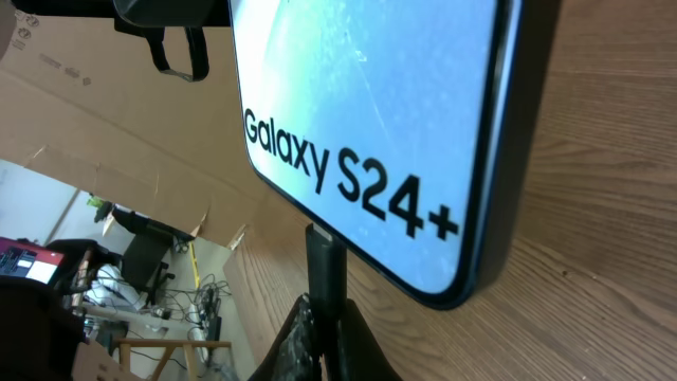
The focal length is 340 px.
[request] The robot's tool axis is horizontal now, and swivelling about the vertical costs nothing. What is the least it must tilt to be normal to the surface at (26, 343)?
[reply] 20°
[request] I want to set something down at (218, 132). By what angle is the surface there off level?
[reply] 90°
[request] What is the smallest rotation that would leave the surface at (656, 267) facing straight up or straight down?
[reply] 0°
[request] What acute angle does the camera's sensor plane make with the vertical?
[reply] 36°
